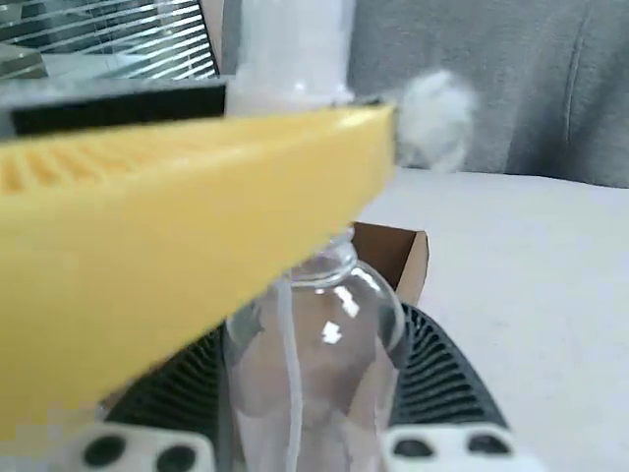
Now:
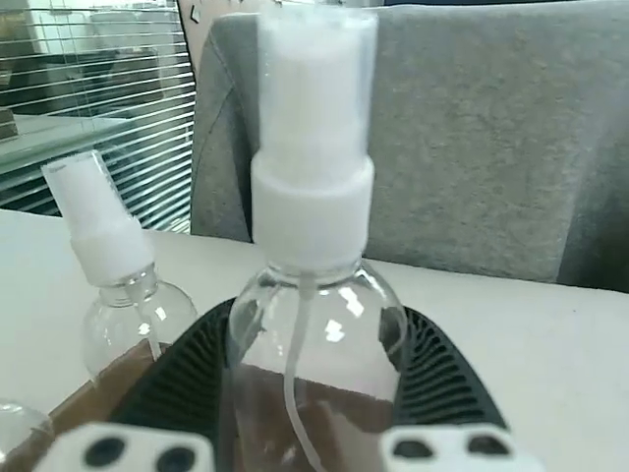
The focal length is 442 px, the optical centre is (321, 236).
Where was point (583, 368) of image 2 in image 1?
[503, 219]
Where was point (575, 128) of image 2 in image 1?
[517, 53]
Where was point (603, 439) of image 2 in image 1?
[506, 252]
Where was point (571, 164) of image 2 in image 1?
[514, 82]
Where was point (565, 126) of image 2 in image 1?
[509, 52]
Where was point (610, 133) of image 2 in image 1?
[544, 57]
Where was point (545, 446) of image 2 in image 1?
[468, 256]
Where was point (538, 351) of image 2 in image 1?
[475, 211]
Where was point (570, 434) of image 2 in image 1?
[485, 250]
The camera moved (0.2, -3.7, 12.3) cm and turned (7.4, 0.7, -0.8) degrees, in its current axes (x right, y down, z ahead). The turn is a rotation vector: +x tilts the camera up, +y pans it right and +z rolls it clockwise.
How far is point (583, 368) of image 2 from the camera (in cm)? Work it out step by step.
Same point in image 1: (503, 219)
Lens distortion: small
With the camera's turn undone = (503, 219) rotated by (-7.4, -0.7, 0.8) degrees = (497, 279)
Parallax in y = 279 - 368 = -89 px
Pixels from centre = 279 - 236 = 43 px
Depth = (focal length * move down - pixels from centre * move ahead) / parallax = (442 * (-3.7) - 43 * 12.3) / (-89) = (-1635.4 - 528.9) / (-89) = -2164.3 / (-89) = 24.3 cm
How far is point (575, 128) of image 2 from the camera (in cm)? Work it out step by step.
Same point in image 1: (517, 53)
Lens distortion: small
With the camera's turn undone = (517, 53) rotated by (-7.4, -0.7, 0.8) degrees = (504, 120)
Parallax in x = 504 - 575 = -71 px
Pixels from centre = 504 - 321 = 183 px
Depth = (focal length * move right - pixels from centre * move ahead) / parallax = (442 * 0.2 - 183 * 12.3) / (-71) = (88.4 - 2250.9) / (-71) = -2162.5 / (-71) = 30.5 cm
